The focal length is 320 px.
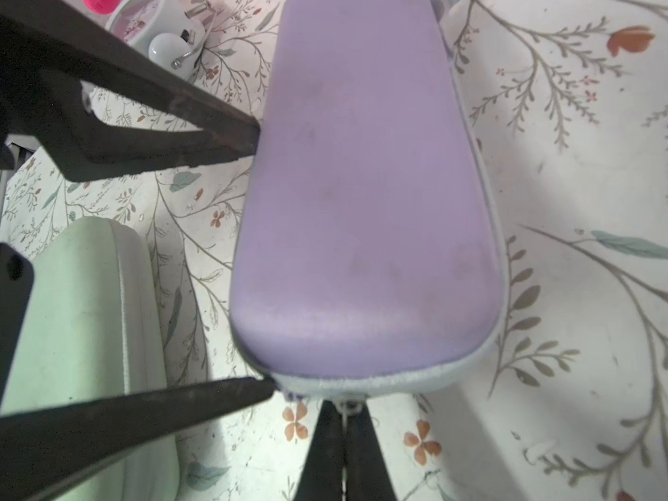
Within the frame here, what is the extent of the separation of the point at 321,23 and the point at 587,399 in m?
0.16

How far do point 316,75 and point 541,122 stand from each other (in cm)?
10.0

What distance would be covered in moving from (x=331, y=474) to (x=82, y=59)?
0.11m

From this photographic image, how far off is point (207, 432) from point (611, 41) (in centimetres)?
25.3

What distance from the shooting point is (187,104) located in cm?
9.8

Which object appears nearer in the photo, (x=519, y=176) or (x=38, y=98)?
(x=38, y=98)

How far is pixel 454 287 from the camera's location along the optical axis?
0.08 metres

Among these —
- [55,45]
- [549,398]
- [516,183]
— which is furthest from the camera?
[516,183]

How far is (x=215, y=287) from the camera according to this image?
192 millimetres

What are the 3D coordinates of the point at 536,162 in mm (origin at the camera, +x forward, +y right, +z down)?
(130, 87, -35)

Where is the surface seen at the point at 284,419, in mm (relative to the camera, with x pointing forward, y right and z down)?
(145, -22, 70)

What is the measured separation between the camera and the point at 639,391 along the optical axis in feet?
0.31

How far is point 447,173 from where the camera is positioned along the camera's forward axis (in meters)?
0.09

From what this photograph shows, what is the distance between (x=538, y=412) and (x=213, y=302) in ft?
0.54

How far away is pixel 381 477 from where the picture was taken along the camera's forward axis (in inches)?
2.63

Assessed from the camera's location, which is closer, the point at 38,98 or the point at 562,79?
the point at 38,98

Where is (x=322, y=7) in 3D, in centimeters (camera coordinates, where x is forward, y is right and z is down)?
(13.6, -0.5, -10.1)

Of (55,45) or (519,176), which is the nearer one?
(55,45)

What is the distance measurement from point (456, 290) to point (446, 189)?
0.03 metres

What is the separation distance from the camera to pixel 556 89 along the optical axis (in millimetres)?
136

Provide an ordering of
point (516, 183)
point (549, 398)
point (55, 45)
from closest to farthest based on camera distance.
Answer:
1. point (55, 45)
2. point (549, 398)
3. point (516, 183)

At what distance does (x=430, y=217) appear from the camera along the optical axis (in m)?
0.09

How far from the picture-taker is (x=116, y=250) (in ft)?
0.64
